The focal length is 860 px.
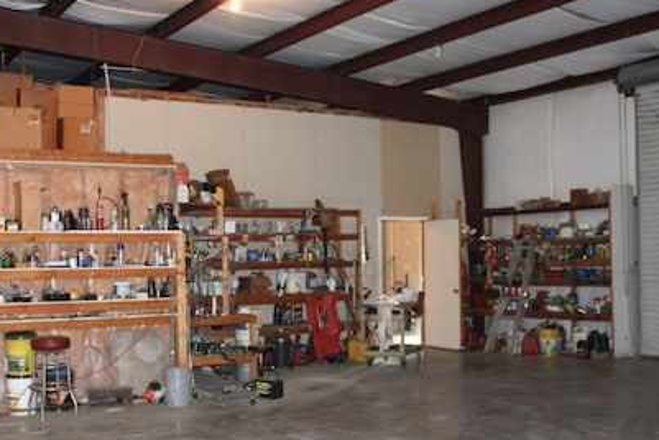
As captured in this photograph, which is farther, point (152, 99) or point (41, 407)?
point (152, 99)

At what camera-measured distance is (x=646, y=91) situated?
11.4 meters

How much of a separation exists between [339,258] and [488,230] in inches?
117

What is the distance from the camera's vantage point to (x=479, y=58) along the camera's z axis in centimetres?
1153

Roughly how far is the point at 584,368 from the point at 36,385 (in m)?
6.47

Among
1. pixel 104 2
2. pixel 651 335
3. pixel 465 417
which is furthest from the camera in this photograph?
pixel 651 335

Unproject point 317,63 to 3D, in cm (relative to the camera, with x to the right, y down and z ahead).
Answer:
(-16, -212, 1172)

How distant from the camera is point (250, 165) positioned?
11568mm

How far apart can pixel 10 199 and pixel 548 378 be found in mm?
6123

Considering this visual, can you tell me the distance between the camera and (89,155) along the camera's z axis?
8.43m

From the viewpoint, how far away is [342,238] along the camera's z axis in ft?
38.5

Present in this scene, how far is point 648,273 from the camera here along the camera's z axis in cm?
1133

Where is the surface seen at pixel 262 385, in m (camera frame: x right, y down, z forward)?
(-0.66, 1.63, 8.37)

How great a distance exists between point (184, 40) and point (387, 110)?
3261mm

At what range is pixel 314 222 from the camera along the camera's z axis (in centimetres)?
1158

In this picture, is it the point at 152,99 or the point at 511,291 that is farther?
the point at 511,291

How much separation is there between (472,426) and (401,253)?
8.13m

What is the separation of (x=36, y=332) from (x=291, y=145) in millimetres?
4967

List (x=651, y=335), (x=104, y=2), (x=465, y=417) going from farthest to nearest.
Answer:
(x=651, y=335), (x=104, y=2), (x=465, y=417)

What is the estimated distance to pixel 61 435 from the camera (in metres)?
6.66

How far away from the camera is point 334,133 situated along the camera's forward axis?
1238 cm

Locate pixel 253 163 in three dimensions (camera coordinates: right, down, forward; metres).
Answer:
(-1.03, -0.76, 11.59)
